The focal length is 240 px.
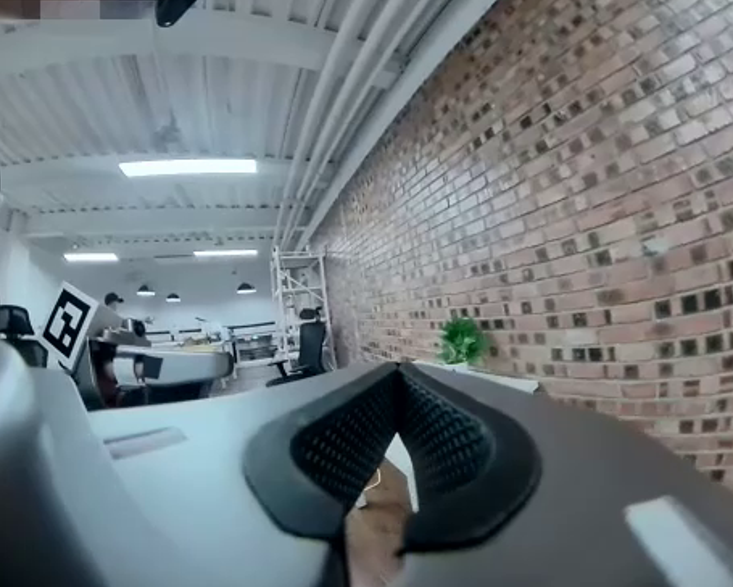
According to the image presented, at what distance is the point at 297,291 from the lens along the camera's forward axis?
3.063 meters

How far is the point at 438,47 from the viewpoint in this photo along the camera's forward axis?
0.885m

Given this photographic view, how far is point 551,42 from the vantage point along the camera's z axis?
0.419 metres

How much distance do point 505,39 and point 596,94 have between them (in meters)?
0.513

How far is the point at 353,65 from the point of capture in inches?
41.69

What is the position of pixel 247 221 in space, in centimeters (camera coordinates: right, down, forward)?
(-202.5, -113.1, 382.3)

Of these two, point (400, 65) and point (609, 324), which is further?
point (400, 65)

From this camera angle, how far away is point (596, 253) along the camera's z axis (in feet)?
1.752

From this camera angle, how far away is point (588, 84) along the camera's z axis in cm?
38.6

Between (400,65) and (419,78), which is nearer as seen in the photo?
(419,78)

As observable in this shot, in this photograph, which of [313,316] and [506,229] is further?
[313,316]

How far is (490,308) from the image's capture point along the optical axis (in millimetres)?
957

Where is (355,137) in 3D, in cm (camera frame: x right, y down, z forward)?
(-14.6, -149.8, 207.3)

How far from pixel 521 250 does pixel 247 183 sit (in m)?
3.509

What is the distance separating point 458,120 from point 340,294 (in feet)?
7.013

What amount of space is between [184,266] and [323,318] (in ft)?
11.294

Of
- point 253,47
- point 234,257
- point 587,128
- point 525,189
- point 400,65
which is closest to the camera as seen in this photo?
point 587,128

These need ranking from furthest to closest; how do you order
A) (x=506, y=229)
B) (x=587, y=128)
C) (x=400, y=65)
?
(x=400, y=65)
(x=506, y=229)
(x=587, y=128)

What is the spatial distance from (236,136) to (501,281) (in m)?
2.742

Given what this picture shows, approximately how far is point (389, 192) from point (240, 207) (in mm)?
3233

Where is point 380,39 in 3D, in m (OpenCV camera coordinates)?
(0.030, -1.330, 0.869)

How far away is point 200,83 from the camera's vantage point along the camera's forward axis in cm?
133.3

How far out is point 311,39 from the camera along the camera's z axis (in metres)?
1.032
